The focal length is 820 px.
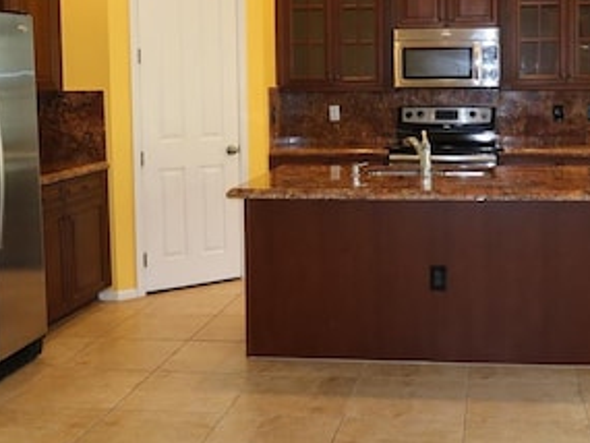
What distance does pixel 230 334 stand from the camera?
16.0 ft

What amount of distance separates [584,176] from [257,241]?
1.77 m

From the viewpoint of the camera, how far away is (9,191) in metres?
4.15

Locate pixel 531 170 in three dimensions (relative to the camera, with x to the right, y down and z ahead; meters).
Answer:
(1.34, -0.28, 4.53)

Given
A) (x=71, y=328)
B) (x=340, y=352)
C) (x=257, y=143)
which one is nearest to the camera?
(x=340, y=352)

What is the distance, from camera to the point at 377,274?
422 cm

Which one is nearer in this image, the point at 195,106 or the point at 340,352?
the point at 340,352

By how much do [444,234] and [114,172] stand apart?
247cm

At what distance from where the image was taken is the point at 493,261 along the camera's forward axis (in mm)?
4083

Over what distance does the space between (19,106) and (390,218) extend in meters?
1.92

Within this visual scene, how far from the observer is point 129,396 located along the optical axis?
13.3ft

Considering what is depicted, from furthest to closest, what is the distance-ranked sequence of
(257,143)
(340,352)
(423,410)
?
(257,143) > (340,352) > (423,410)

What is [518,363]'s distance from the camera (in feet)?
13.6

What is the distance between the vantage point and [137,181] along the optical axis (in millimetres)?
5665

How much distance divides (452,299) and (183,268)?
7.76 feet

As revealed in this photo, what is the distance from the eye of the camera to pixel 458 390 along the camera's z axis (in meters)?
3.89

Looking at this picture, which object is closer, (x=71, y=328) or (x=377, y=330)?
(x=377, y=330)

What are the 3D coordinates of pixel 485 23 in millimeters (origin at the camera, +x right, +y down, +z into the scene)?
(1427, -1480, 5941)

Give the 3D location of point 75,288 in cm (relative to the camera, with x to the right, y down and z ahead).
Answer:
(-132, 40, 528)

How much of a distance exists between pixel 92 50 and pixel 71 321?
174 centimetres

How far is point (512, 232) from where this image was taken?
4.04 m

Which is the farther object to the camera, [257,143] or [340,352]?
[257,143]

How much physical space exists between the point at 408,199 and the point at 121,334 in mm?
2008
